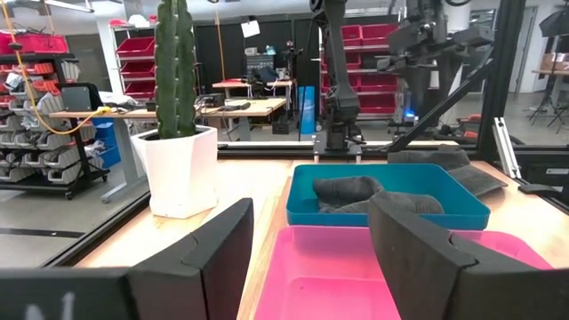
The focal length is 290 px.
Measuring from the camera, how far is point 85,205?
101.82 inches

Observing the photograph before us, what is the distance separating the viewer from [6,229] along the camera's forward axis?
2251 mm

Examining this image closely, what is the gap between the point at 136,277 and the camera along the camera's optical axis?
1.47 inches

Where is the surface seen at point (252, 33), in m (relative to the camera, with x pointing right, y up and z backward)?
(-0.443, 1.687, -3.736)

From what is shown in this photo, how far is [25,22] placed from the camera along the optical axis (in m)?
3.55

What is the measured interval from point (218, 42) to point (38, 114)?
7.230 feet

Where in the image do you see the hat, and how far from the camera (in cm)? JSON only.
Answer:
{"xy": [348, 188], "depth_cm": 48.7}

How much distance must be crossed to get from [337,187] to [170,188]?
0.940 ft

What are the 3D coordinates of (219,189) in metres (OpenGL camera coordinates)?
(-0.146, -0.058, -0.619)

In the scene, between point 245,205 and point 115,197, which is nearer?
point 245,205

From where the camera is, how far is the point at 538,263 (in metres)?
0.28

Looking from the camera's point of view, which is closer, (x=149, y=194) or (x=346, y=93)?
(x=149, y=194)

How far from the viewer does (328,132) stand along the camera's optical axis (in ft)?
2.49

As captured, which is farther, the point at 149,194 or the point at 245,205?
the point at 149,194

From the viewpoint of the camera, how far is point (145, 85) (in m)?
4.16

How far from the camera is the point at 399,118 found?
3.57m

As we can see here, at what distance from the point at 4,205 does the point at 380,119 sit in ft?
13.21

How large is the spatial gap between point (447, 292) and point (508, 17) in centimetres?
76.8
